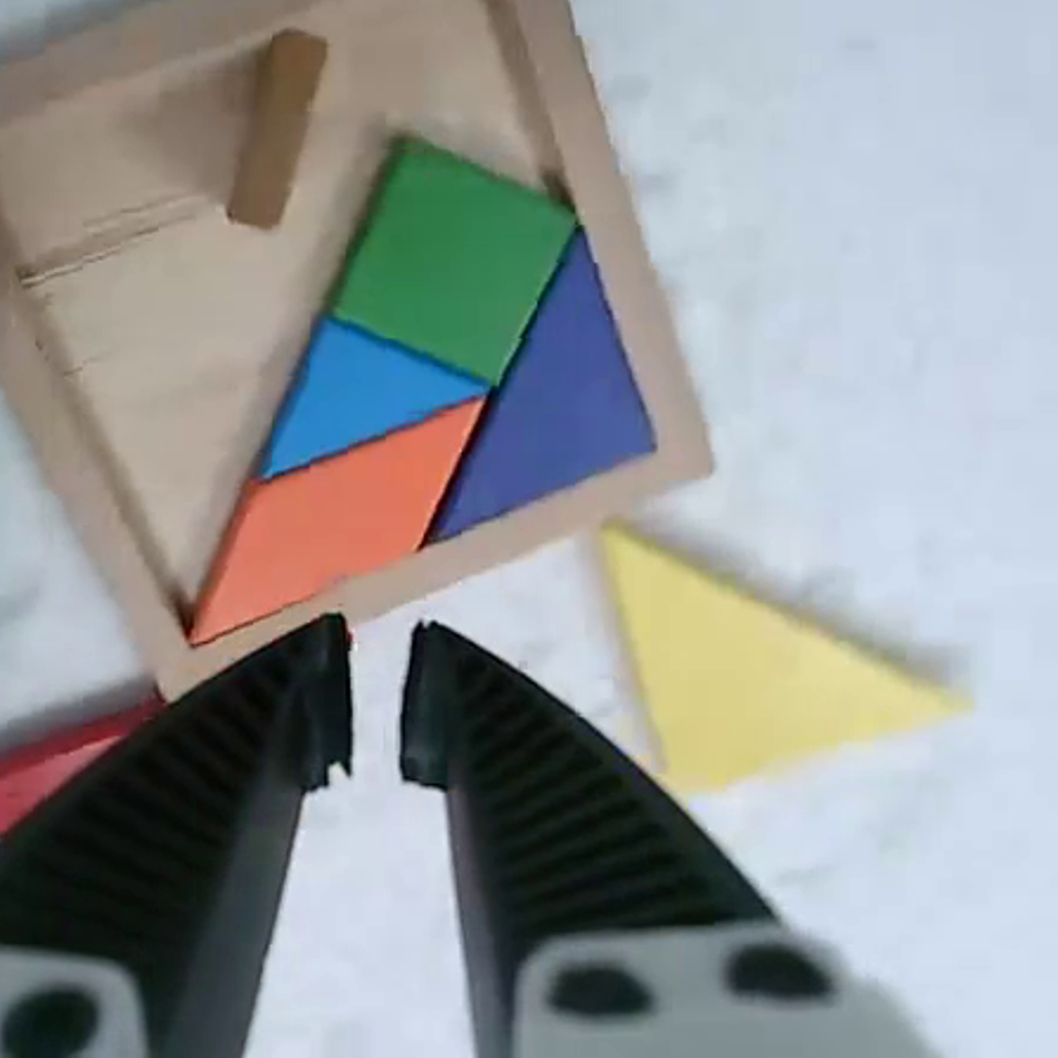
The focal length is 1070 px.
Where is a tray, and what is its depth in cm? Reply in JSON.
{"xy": [138, 337], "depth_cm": 20.0}
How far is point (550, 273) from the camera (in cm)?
20.3
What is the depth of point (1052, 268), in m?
0.229
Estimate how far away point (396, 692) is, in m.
0.231
